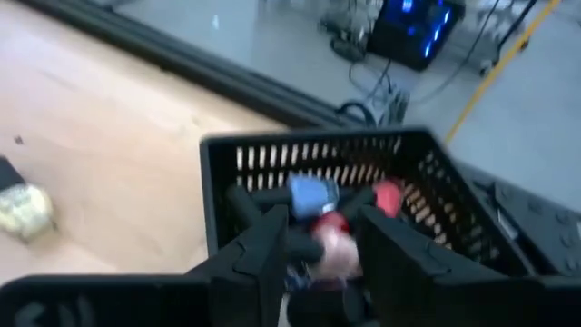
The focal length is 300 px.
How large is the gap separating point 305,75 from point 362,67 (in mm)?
448

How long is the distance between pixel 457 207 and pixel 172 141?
8.10 inches

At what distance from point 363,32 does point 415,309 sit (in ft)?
8.10

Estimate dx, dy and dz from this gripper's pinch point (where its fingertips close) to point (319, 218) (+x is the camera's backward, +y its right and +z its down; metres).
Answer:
(-0.059, 0.005, 0.012)

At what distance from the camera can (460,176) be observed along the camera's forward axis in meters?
0.18

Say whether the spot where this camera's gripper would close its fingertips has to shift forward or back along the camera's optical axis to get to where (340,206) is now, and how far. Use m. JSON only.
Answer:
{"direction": "forward", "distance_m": 0.071}

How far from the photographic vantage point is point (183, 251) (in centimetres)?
17.6

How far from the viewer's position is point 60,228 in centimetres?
17.1

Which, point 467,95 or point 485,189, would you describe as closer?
point 485,189

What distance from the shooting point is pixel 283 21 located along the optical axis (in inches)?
88.96

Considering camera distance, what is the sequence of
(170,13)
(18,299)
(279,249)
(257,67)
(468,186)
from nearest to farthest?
(18,299) → (279,249) → (468,186) → (257,67) → (170,13)

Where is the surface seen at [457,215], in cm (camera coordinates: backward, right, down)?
(-18.2, 10.3, 3.1)

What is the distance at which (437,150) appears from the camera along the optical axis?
195mm

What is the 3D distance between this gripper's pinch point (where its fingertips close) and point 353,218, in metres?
0.07

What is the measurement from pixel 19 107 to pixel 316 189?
0.23 metres

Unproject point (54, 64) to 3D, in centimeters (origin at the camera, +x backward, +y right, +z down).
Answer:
(-25.7, -21.0, -8.9)

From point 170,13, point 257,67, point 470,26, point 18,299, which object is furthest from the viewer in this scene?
point 470,26

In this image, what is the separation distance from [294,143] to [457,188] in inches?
4.15

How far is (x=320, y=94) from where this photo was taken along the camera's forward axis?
1742 millimetres

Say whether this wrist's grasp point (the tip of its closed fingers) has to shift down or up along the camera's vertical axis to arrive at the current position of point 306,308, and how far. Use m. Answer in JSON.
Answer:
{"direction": "down", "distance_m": 0.043}

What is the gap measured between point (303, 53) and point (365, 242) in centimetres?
207.3

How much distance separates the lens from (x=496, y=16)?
2.60 metres

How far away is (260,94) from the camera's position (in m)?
0.26

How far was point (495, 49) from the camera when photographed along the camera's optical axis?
2.34 meters

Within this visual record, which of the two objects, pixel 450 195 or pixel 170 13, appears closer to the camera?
pixel 450 195

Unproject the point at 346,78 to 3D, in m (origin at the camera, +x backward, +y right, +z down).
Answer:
(-1.895, 0.349, -0.560)

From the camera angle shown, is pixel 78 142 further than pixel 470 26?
No
